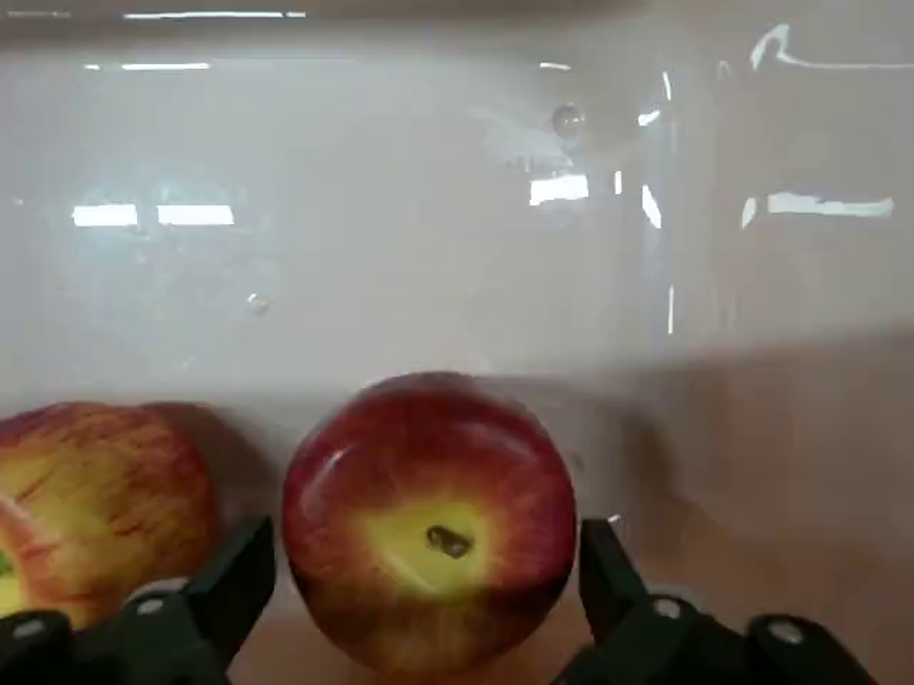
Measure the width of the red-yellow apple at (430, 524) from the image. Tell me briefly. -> The red-yellow apple at (430, 524) is roughly 6.4 centimeters across.
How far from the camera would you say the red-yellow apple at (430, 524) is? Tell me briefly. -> The red-yellow apple at (430, 524) has a depth from the camera of 11.6 centimeters.
